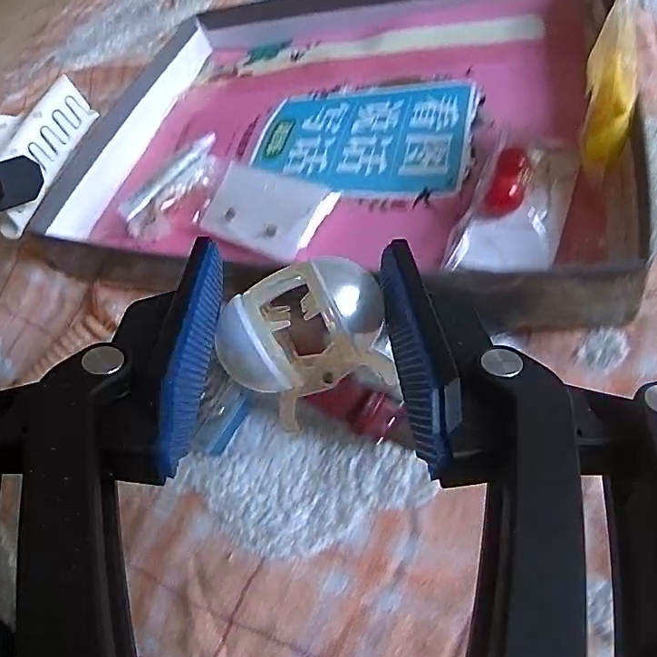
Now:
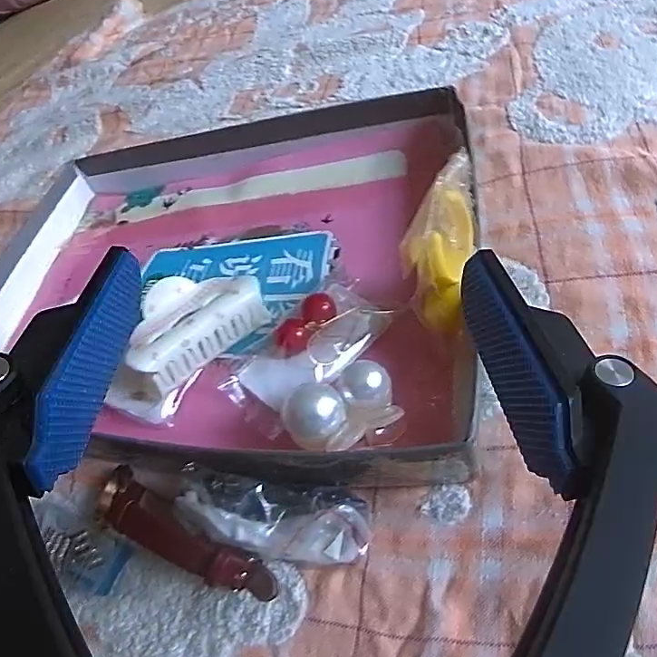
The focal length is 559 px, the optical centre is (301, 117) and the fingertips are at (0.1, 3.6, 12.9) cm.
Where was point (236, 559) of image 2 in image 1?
[386, 404]
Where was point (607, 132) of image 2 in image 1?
out of view
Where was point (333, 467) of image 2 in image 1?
[507, 291]
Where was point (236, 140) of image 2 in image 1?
out of view
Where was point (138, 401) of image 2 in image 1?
[268, 239]
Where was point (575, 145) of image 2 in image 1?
out of view
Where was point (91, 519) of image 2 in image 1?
[213, 368]
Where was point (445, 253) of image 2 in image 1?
[623, 76]
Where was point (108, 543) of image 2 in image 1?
[232, 393]
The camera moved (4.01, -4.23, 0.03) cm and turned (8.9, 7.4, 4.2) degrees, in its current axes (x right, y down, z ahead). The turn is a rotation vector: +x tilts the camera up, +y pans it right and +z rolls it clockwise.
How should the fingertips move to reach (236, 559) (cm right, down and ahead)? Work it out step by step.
Match in image 1: (386, 404)
Lens distortion: too large to triangulate
Estimated depth ≈ 15.9 cm
Right of the camera ≈ -2.4 cm
Down from the camera ≈ 16.5 cm
Offset = (right, down, depth) − fingertips = (-2.4, 16.5, 15.9) − (0.1, 3.6, 12.9) = (-2.5, 12.9, 3.0) cm
Would the fingertips close on that exact spot? no
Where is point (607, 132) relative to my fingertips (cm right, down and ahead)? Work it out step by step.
Match in image 1: out of view, so can't triangulate
Estimated depth ≈ 29.5 cm
Right of the camera ≈ 18.1 cm
Down from the camera ≈ 0.9 cm
Offset = (right, down, depth) − fingertips = (18.1, 0.9, 29.5) − (0.1, 3.6, 12.9) = (18.0, -2.7, 16.6) cm
Would the fingertips close on that exact spot? no
